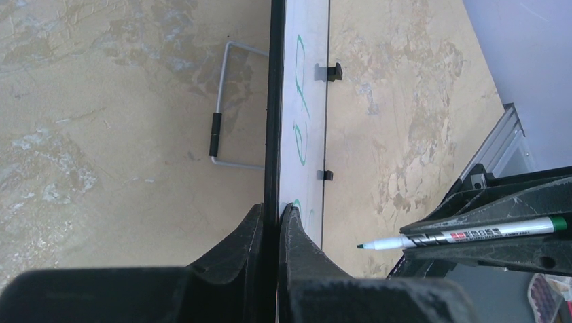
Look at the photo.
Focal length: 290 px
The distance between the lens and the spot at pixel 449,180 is 23 inches.
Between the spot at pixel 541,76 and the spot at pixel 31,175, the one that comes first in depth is the spot at pixel 31,175.
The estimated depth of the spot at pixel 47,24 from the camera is 11 inches.
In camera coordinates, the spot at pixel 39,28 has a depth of 11 inches.
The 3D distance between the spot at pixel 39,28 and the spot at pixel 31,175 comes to 6 inches.
